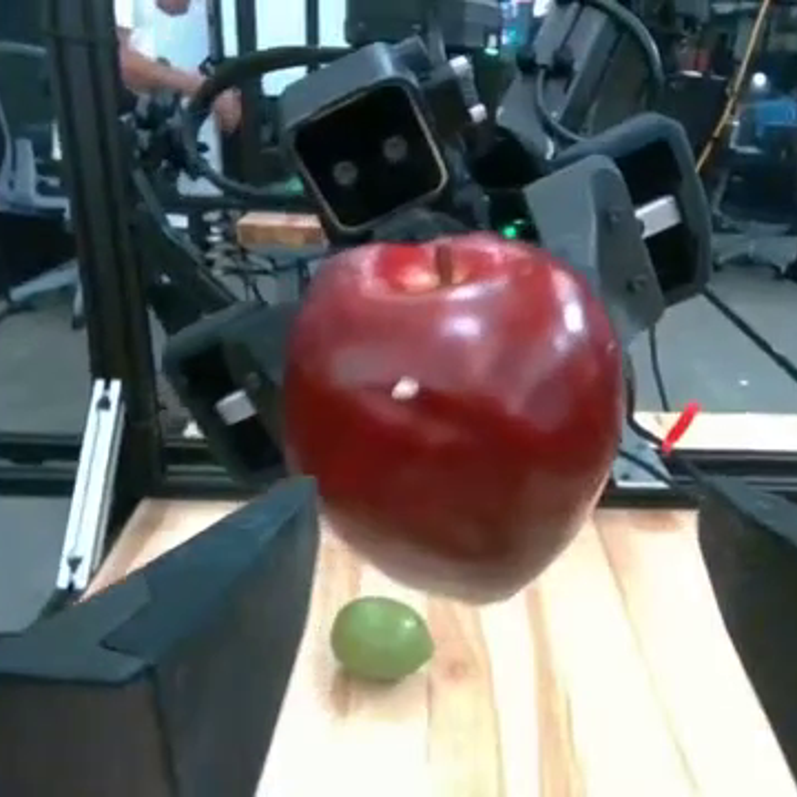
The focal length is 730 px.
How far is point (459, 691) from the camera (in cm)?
42.8
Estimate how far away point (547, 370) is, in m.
0.146
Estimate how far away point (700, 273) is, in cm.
24.5
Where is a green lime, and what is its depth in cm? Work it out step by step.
Position in the image: (381, 640)
Edge pixels: (330, 639), (430, 639)
Size in the image = 430 - 330 = 100 px
Real size ≈ 5.8 cm
Depth = focal length * real size / size in the image = 730 * 5.8 / 100 = 42.3 cm
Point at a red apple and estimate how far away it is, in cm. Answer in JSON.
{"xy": [454, 401], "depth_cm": 14.2}
